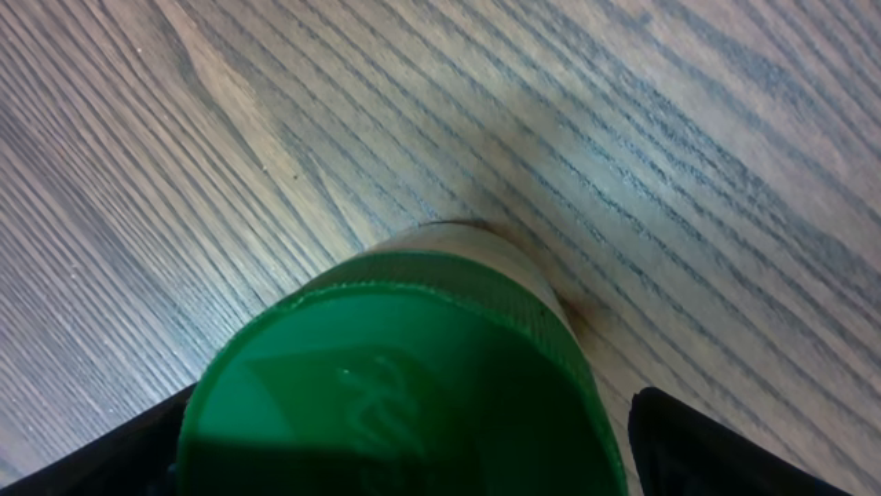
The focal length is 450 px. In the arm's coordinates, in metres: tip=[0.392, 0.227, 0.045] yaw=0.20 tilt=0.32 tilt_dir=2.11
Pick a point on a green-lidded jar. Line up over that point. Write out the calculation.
Green-lidded jar: at (402, 385)
Spot straight below the gripper: (454, 333)
Gap right in the picture ≈ -0.001 m
Gap up in the picture ≈ 0.020 m (measured parallel to the ground, though from here the point appears below the landing spot)
Picture right, in the arm's axes = (cos(yaw), sin(yaw)) = (cos(0.20), sin(0.20)) = (0.980, 0.199)
Picture up, in the arm's axes = (-sin(yaw), cos(yaw)) = (-0.199, 0.980)
Move = gap right × picture right + gap up × picture up = -0.001 × (0.980, 0.199) + 0.020 × (-0.199, 0.980) = (-0.005, 0.019) m
New position = tip + move = (0.392, 0.227) + (-0.005, 0.019) = (0.387, 0.246) m
Length of the move = √((-0.005)² + 0.019²) = 0.01965 m
Lined up before moving (within 0.02 m)? 0.01965 < 0.02, so yes
